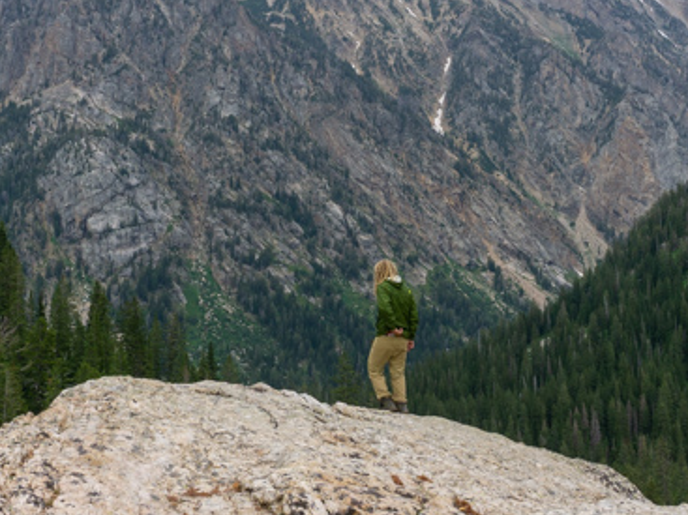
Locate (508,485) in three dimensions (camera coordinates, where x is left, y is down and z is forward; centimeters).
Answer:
(-380, 509, 1973)

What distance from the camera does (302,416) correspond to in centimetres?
2162

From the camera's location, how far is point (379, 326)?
24163 mm

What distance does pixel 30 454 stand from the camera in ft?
57.5

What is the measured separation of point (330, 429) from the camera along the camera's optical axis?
68.3 ft

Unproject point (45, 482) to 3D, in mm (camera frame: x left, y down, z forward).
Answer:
(5537, 4099, 16457)

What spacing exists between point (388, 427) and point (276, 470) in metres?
5.65

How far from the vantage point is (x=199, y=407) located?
2114 centimetres

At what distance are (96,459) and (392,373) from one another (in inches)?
384

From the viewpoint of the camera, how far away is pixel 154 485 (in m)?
17.0

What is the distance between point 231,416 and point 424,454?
467 cm

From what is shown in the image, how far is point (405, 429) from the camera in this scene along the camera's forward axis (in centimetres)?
2270

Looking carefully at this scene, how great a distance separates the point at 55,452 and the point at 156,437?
2177 mm

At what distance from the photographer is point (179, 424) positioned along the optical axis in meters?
19.9

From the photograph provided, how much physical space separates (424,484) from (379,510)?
229 centimetres

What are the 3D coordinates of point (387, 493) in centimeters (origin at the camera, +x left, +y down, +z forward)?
(-88, 451, 1702)

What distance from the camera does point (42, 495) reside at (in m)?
16.1
